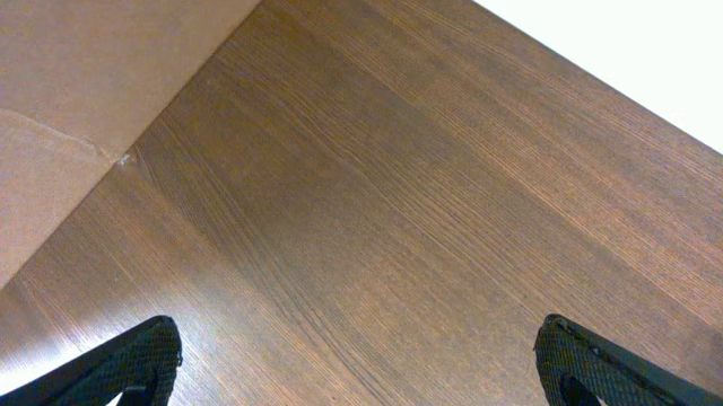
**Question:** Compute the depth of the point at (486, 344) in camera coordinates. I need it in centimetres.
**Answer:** 37.0 centimetres

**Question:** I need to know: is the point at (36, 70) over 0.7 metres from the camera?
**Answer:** no

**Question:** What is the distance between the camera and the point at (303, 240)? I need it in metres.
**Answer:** 0.419 metres

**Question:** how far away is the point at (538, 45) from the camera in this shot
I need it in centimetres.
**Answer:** 42.1 centimetres

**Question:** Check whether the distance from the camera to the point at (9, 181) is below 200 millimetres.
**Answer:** no

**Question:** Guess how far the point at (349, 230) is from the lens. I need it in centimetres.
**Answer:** 41.3 centimetres

